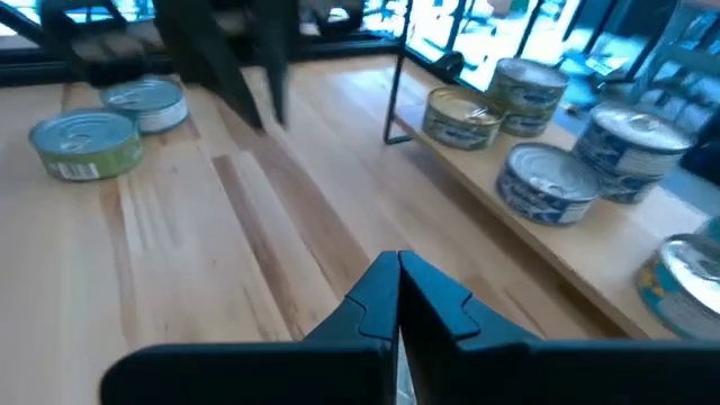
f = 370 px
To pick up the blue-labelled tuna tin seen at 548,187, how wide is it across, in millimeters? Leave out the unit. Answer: 76
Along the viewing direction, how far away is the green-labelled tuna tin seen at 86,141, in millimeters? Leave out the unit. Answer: 340
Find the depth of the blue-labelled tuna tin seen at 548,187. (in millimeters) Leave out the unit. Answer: 306
